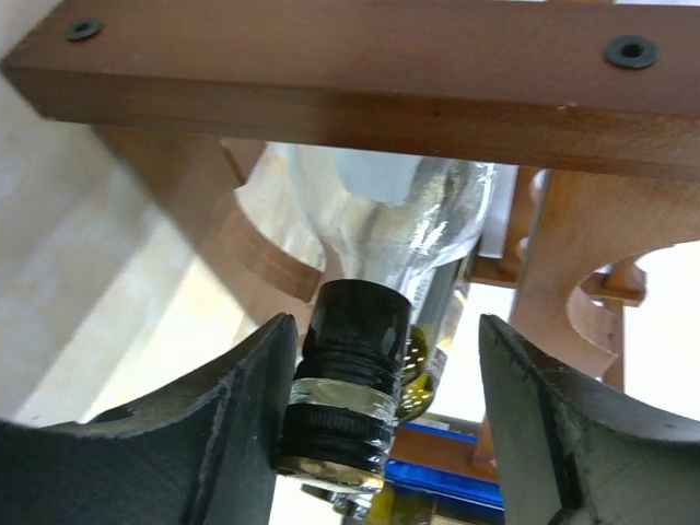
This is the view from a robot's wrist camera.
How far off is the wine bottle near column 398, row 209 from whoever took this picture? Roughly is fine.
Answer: Approx. 13 cm.
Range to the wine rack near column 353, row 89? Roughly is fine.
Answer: Approx. 8 cm.
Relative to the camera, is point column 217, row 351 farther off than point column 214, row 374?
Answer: Yes.
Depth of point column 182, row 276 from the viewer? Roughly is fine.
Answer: Approx. 17 cm.
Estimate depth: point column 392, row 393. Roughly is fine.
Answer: Approx. 12 cm.
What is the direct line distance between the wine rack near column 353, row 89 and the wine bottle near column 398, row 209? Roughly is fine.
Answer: Approx. 5 cm.
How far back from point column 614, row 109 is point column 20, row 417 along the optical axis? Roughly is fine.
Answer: Approx. 5 cm.
